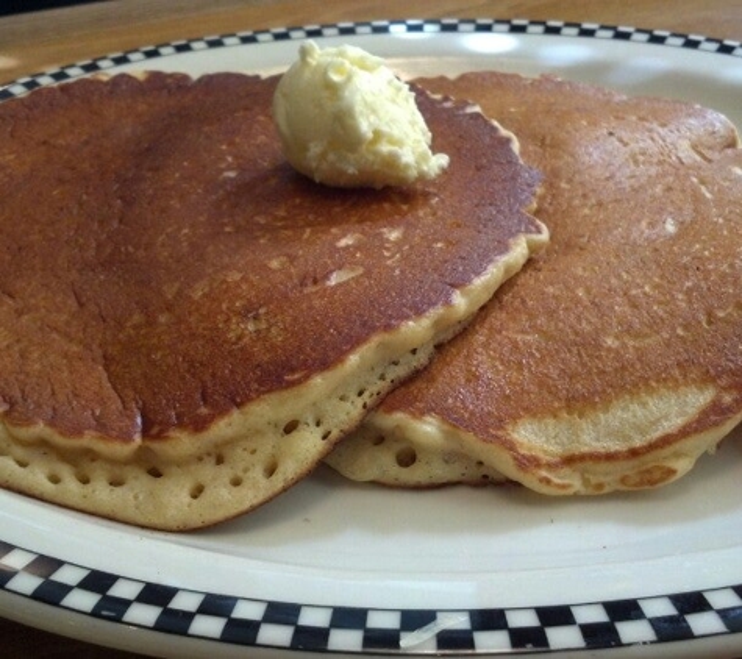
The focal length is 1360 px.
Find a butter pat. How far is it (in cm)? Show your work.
Location: (352, 121)
Edge pixels: (283, 75), (435, 177)
Span in pixels = √((435 − 283)² + (177 − 75)²) = 183 px
Actual span ≈ 4.6 cm
Depth = focal length × actual span / span in pixels = 1360 × 4.6 / 183 = 34.2 cm
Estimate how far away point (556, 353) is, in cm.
32.0
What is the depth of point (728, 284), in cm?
33.0
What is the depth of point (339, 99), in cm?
33.9
